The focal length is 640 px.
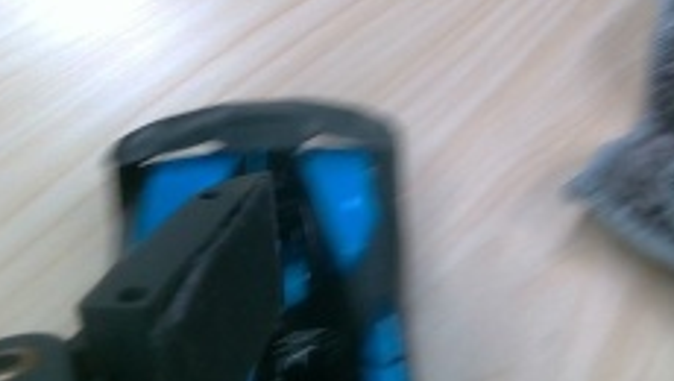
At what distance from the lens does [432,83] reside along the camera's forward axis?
0.677 ft

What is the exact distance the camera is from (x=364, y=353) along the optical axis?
13.2 centimetres

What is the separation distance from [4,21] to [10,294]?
105mm

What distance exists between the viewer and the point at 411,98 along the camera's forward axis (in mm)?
204

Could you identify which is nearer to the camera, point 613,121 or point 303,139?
point 303,139

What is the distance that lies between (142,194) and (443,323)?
0.080 meters

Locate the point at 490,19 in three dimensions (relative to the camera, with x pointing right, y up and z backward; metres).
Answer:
(0.055, 0.061, -0.220)

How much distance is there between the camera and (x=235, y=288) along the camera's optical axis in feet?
0.265

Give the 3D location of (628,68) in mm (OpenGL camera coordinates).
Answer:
(100, 42, -204)

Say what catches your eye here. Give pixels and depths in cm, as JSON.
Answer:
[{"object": "blue-and-black toy car", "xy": [326, 303], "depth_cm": 13.8}]

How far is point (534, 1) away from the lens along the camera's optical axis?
0.224m

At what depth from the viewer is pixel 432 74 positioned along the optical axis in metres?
0.208

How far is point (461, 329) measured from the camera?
6.39 inches

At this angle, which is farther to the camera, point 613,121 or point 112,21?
point 112,21

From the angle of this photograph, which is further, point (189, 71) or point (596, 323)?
point (189, 71)

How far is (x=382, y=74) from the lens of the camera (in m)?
0.210
